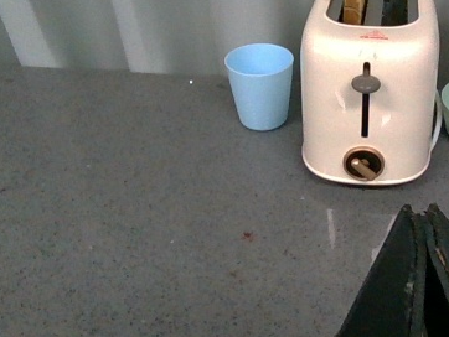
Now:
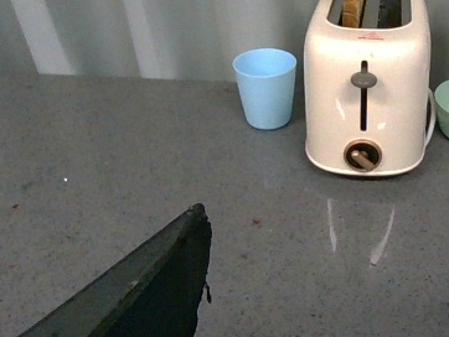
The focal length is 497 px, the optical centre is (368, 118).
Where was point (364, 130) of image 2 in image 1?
[365, 137]
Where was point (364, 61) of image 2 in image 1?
[366, 63]
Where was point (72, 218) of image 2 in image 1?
[48, 229]
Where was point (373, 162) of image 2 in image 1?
[375, 171]
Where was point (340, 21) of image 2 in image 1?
[341, 17]
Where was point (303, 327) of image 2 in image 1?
out of view
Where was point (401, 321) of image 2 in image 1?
out of view
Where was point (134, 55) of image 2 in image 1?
[122, 47]
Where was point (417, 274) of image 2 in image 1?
hidden
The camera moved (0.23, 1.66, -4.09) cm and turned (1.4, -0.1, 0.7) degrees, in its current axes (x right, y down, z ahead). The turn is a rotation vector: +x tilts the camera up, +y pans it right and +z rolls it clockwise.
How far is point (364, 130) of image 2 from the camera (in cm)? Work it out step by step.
Same point in image 1: (365, 137)
Lens distortion: small
Corrected for the turn = (365, 137) rotated by (-1.4, 0.1, -0.7) degrees = (366, 149)
Disparity in y = 149 − 130 = 19 px
Pixels from centre = 149 − 118 = 31 px
Depth = (focal length × move down − pixels from centre × move ahead) / disparity = (497 × 1.66 − 31 × (-4.09)) / 19 = (825.02 − (-126.79)) / 19 = 951.81 / 19 = 50.1 cm
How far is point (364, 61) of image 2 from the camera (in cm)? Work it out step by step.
Same point in image 1: (366, 63)
Lens distortion: small
Corrected for the turn = (366, 63) rotated by (-1.4, 0.1, -0.7) degrees = (366, 75)
Disparity in y = 75 − 61 = 14 px
Pixels from centre = 75 − 118 = -43 px
Depth = (focal length × move down − pixels from centre × move ahead) / disparity = (497 × 1.66 − (-43) × (-4.09)) / 14 = (825.02 − 175.87) / 14 = 649.15 / 14 = 46.4 cm
